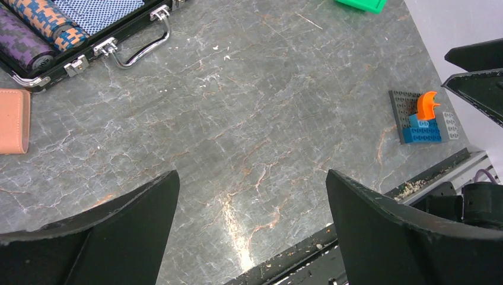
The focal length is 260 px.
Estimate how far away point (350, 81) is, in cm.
54.5
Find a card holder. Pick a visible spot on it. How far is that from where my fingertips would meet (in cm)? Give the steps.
Where the fingertips would meet: pixel (252, 175), depth ≈ 14.9 cm
Card holder: pixel (15, 98), depth ≈ 28.9 cm
Forward = object depth − fingertip depth = 28.9 − 14.9 = 14.0 cm
Right of the fingertips ≈ -27.1 cm
Down from the fingertips ≈ -7.0 cm
Distance = √(forward² + right² + down²) = √(14.0² + (-27.1)² + (-7.0)²) = 31.3 cm
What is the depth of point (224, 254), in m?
0.361
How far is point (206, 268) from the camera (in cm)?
34.8
